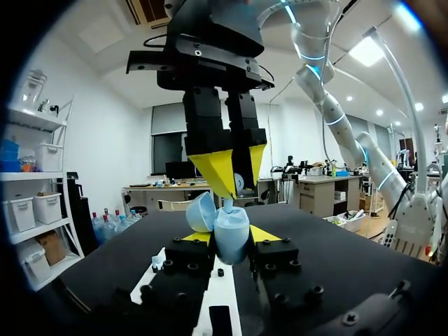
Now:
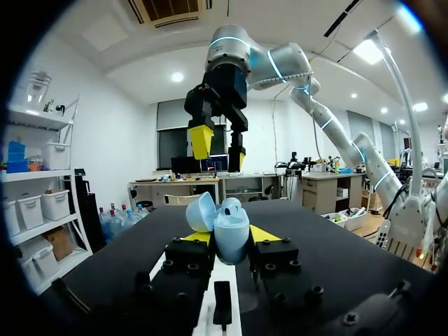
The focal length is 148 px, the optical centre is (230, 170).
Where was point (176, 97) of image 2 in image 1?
[171, 101]
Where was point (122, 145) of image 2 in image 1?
[116, 149]
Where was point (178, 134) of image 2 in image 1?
[172, 139]
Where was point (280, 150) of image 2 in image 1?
[276, 154]
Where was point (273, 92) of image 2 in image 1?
[270, 94]
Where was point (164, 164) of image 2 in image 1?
[158, 169]
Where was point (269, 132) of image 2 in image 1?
hidden
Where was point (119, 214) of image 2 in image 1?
[112, 219]
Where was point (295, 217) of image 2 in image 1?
[297, 222]
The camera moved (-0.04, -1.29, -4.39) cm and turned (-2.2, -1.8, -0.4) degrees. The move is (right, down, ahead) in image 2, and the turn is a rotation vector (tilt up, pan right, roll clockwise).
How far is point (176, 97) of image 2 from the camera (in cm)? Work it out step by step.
Match in image 1: (171, 101)
Lens distortion: too large to triangulate
Estimated depth: about 276.5 cm
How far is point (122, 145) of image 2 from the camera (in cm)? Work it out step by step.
Match in image 1: (116, 149)
Lens distortion: too large to triangulate
Estimated depth: about 205.9 cm
